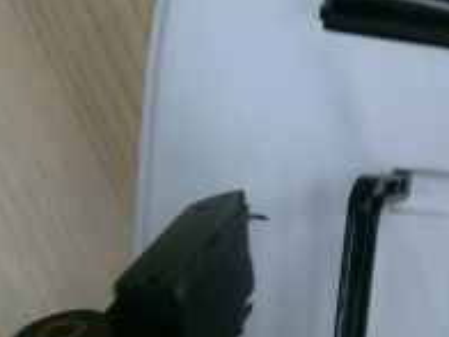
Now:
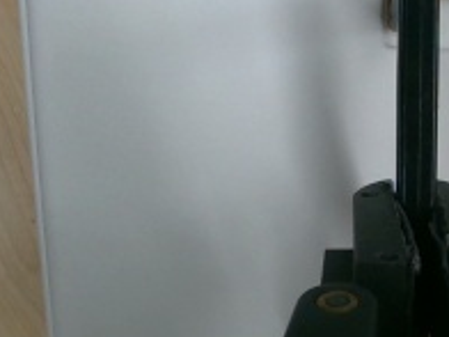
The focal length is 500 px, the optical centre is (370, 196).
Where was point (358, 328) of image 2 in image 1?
on the gripper
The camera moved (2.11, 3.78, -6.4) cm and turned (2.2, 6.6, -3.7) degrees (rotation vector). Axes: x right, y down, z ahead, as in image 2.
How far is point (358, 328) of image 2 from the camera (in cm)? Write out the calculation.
Same point in image 1: it moves with the camera, so can't triangulate
Estimated depth ≈ 6.7 cm
